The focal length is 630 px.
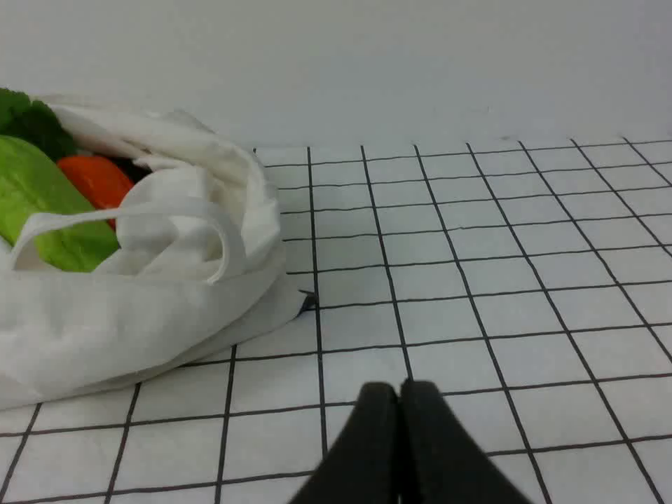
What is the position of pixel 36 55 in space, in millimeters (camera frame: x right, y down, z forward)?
(-235, -155, 515)

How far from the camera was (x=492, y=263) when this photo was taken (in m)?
0.419

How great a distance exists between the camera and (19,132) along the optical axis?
345 millimetres

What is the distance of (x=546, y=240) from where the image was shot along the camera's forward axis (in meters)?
0.441

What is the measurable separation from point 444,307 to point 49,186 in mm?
227

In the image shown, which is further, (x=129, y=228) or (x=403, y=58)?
(x=403, y=58)

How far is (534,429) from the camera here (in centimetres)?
30.6

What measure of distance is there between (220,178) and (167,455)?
6.17 inches

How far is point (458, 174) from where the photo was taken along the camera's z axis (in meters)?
0.521

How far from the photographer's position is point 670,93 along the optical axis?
0.554 metres

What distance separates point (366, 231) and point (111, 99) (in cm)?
25.3

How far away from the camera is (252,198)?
345 millimetres

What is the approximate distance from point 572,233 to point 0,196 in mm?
356

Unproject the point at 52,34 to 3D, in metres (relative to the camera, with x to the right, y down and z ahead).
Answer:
(-0.218, -0.168, 0.505)

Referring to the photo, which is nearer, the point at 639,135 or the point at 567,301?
the point at 567,301

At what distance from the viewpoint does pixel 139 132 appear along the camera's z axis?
0.377m

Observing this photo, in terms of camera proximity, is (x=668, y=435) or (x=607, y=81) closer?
(x=668, y=435)
